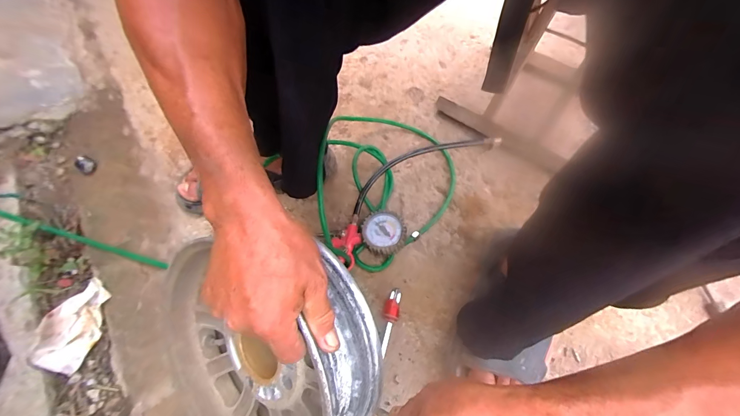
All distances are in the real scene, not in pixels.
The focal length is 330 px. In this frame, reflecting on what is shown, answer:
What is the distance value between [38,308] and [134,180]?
0.26 meters

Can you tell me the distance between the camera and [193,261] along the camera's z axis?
14.39 inches

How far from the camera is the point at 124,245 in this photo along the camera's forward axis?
0.59m

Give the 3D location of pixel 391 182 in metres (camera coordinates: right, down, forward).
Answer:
(0.040, -0.047, 0.610)

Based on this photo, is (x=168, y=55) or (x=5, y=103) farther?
(x=5, y=103)

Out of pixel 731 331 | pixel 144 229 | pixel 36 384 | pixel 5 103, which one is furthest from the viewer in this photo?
pixel 5 103

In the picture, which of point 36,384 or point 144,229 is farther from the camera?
point 144,229

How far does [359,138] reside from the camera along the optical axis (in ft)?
2.26

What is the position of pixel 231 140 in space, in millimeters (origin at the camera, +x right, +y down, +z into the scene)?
(-100, -49, 237)

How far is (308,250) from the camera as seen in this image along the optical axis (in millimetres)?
261

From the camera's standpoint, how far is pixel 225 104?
244mm

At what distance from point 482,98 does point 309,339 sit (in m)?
0.66

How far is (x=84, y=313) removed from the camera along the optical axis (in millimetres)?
538

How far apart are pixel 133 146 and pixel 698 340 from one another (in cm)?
89.6

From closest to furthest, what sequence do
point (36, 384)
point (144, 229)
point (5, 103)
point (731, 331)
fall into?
point (731, 331)
point (36, 384)
point (144, 229)
point (5, 103)

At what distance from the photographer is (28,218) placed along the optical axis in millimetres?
627

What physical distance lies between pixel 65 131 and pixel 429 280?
831 mm

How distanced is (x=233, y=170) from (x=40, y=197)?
2.289 feet

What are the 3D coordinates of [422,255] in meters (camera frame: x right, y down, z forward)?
(0.089, 0.081, 0.554)

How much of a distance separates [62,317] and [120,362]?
144mm

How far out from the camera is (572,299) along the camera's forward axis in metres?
0.26

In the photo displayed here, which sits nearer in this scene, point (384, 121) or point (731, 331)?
point (731, 331)

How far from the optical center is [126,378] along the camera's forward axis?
0.48 metres
